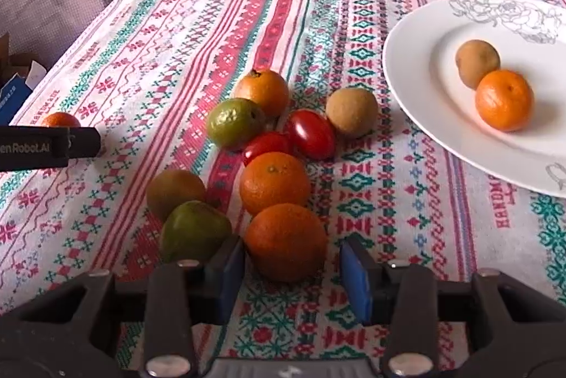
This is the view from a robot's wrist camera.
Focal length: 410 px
Input: If this photo were mirrored horizontally, which would appear on the left, the kiwi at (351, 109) or the green fruit at (234, 122)?
A. the kiwi
B. the green fruit
Output: A
Input: After a quarter turn counterclockwise, is the brownish-green fruit at (176, 187) below or above the kiwi?
A. above
B. below
Output: B
Input: In pixel coordinates where y counts downward from the top row, which of the brownish-green fruit at (176, 187) or the kiwi has the larger y value?
A. the brownish-green fruit
B. the kiwi
Output: A
